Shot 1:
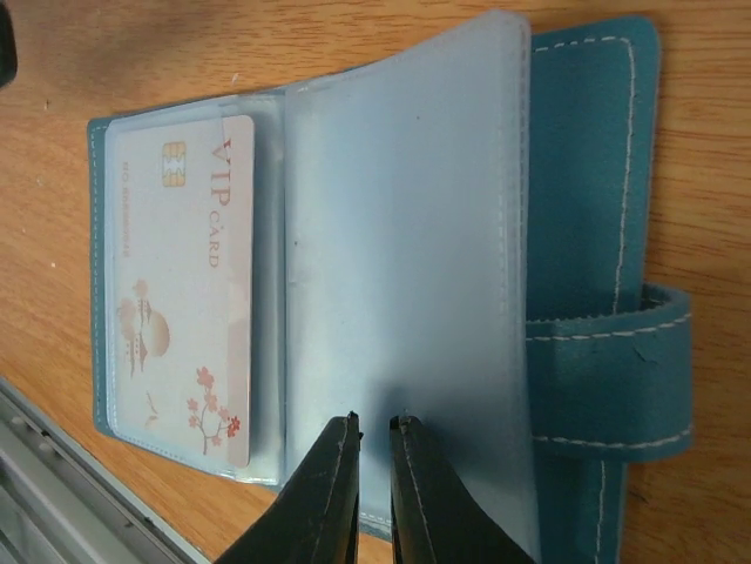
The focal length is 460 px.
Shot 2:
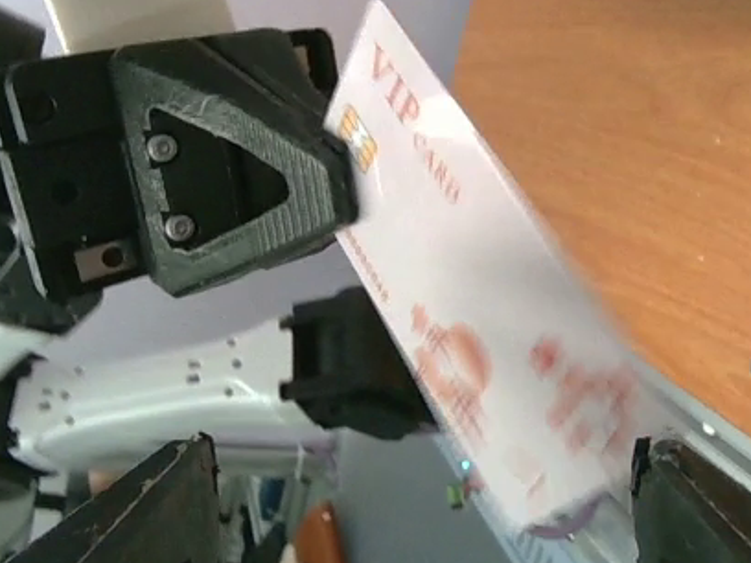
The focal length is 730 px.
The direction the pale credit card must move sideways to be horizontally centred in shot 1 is right.
